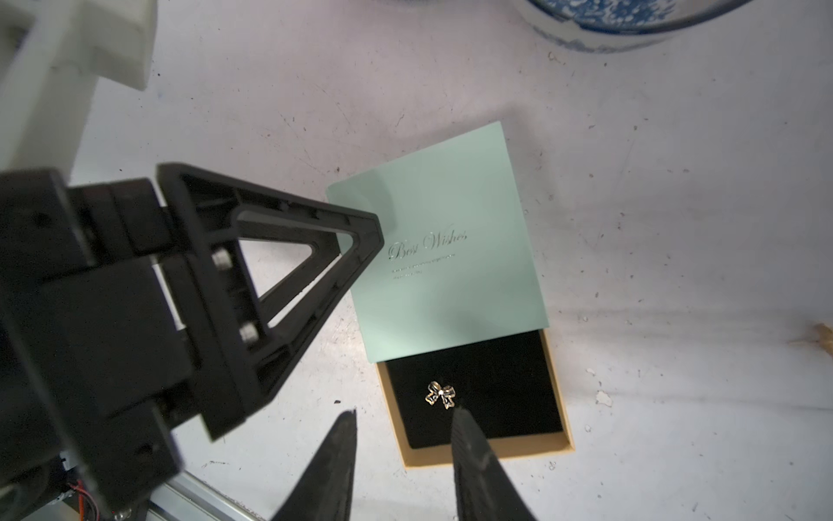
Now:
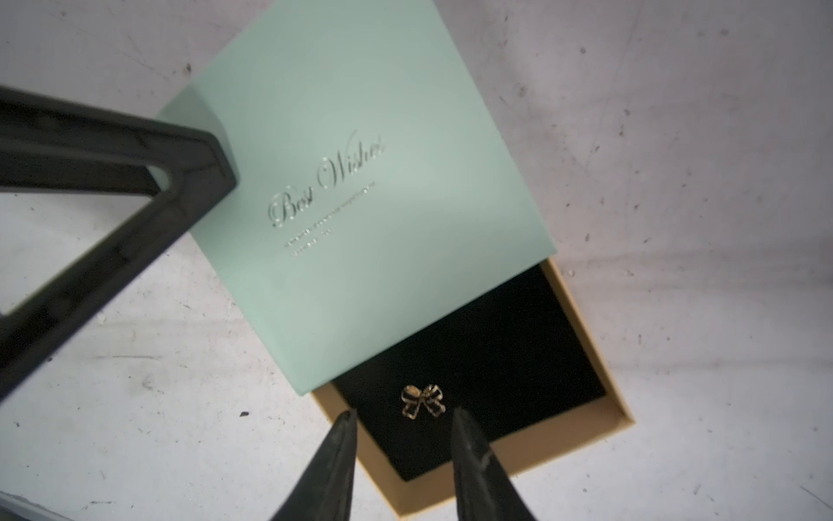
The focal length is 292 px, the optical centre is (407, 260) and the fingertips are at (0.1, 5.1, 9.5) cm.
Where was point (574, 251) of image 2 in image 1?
[587, 304]
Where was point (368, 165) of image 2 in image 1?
[454, 243]
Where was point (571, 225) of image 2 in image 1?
[584, 285]
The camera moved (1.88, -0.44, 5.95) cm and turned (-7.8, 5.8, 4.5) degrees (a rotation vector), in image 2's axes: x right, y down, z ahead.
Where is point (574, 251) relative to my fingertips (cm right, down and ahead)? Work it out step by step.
In image 1: (587, 304)
Lens distortion: small
With the camera's turn undone = (587, 304) rotated by (7.8, -5.8, -4.5) degrees = (548, 250)
Parallax in x = 548 - 574 = -26 px
Pixels from centre = 548 - 407 = 141 px
Depth = (focal length * move right - pixels from centre * move ahead) / parallax = (292 * 1.88 - 141 * 5.95) / (-26) = (548.96 - 838.95) / (-26) = -289.99 / (-26) = 11.2 cm
Right of the camera = (x - centre x) * depth / focal length = (574 - 407) * 11.2 / 292 = 6.4 cm
Down from the camera = (y - centre y) * depth / focal length = (251 - 260) * 11.2 / 292 = -0.3 cm
Offset = (right, down, depth) - fingertips = (6.4, -0.3, 11.2) - (0.1, 5.1, 9.5) = (6.3, -5.4, 1.7) cm
Would the fingertips close on that exact spot? no
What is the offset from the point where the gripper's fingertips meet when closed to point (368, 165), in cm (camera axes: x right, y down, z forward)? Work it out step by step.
In image 1: (454, 243)
Lens distortion: small
With the camera's turn undone = (454, 243) rotated by (7.8, -5.8, -4.5) degrees = (422, 200)
Parallax in x = 422 - 368 = 54 px
Pixels from centre = 422 - 407 = 15 px
Depth = (focal length * move right - pixels from centre * move ahead) / parallax = (292 * 1.88 - 15 * 5.95) / 54 = (548.96 - 89.25) / 54 = 459.71 / 54 = 8.5 cm
Right of the camera ≈ -1.1 cm
Down from the camera ≈ -2.6 cm
Offset = (right, down, depth) - fingertips = (-1.1, -2.6, 8.5) - (0.1, 5.1, 9.5) = (-1.2, -7.7, -1.0) cm
Would the fingertips close on that exact spot? no
